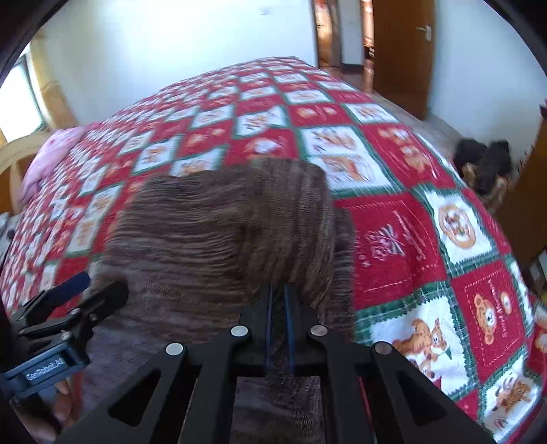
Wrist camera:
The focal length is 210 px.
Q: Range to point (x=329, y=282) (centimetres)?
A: Approximately 11 centimetres.
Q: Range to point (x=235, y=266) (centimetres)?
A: Approximately 13 centimetres.
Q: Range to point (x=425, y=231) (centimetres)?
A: Approximately 14 centimetres.
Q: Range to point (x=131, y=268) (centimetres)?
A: Approximately 13 centimetres.
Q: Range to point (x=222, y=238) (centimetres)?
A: Approximately 14 centimetres.
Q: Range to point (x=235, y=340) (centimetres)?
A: Approximately 7 centimetres.
